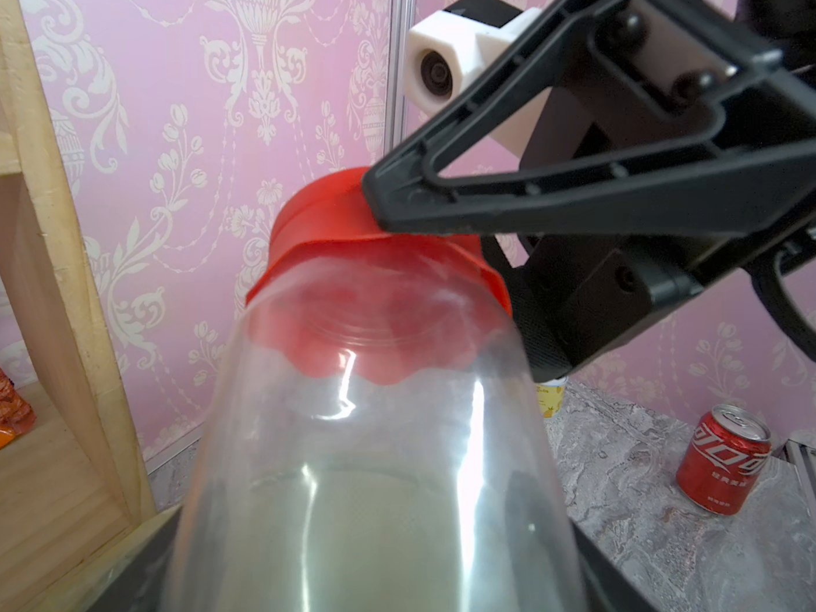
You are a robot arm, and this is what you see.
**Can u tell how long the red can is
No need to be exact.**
roughly 12 cm

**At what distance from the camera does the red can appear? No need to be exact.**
roughly 45 cm

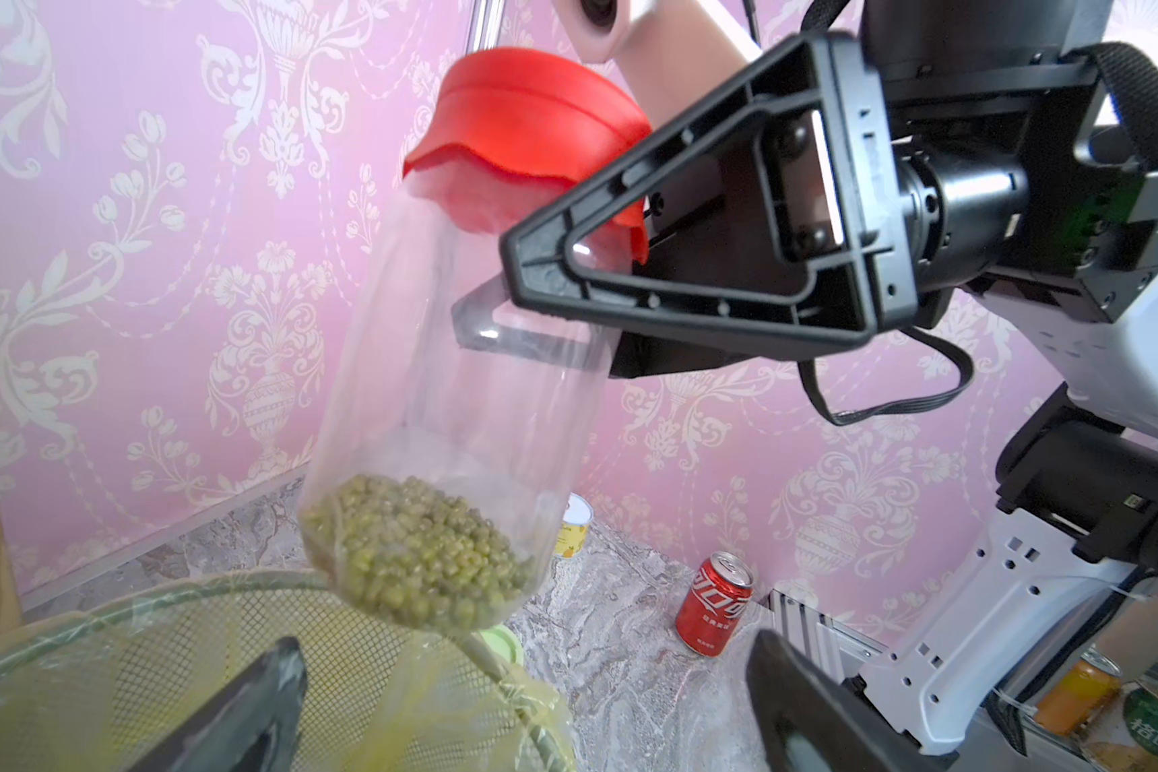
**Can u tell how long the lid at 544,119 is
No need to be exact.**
roughly 5 cm

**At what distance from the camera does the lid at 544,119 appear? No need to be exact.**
roughly 10 cm

